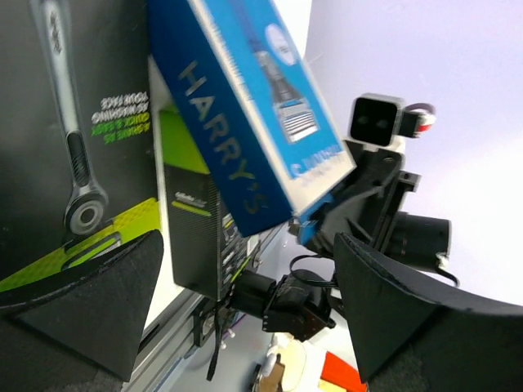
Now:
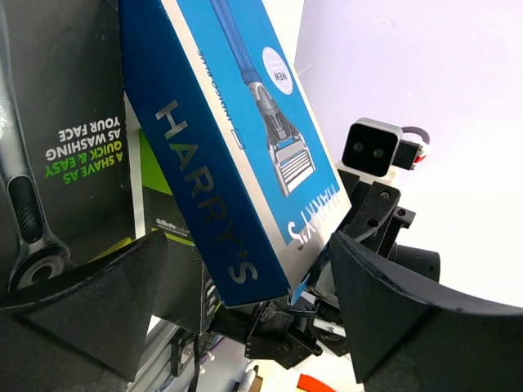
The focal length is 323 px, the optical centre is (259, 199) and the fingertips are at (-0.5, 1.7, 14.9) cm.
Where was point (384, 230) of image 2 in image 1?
[389, 192]
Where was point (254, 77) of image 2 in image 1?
[260, 47]
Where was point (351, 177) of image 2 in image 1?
[355, 145]
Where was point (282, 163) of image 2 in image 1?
[286, 118]
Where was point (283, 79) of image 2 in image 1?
[287, 52]
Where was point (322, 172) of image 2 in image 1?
[324, 132]
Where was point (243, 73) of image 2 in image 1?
[251, 42]
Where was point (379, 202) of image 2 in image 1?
[383, 165]
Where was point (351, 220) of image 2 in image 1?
[356, 181]
